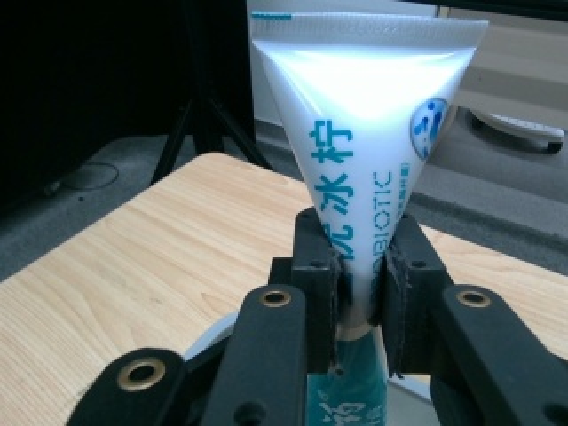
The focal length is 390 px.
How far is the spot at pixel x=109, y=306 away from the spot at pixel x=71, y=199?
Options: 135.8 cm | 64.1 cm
135.8 cm
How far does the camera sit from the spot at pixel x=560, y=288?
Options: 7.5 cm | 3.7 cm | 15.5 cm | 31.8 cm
31.8 cm
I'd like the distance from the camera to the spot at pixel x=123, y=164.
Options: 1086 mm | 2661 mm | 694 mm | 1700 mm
1700 mm
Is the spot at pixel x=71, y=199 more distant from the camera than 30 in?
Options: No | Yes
Yes
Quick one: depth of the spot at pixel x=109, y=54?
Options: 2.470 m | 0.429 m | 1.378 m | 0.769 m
1.378 m
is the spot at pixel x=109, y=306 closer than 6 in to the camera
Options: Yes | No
No
